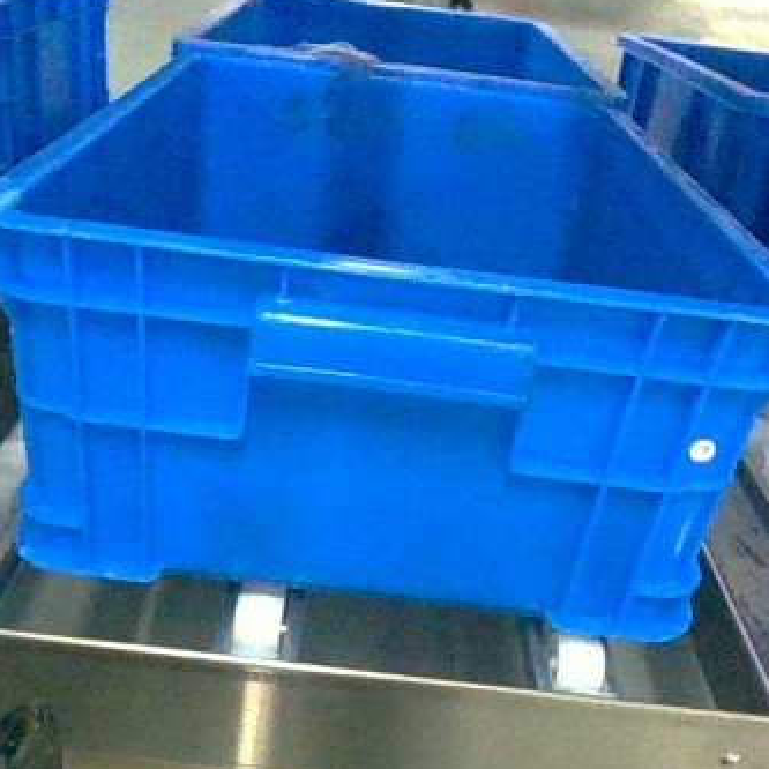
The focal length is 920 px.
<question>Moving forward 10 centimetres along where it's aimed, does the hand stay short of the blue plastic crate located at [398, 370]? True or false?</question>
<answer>True.</answer>
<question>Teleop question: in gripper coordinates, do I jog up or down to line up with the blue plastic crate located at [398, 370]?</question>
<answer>Down.</answer>
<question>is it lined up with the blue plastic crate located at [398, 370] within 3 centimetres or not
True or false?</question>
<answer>False.</answer>
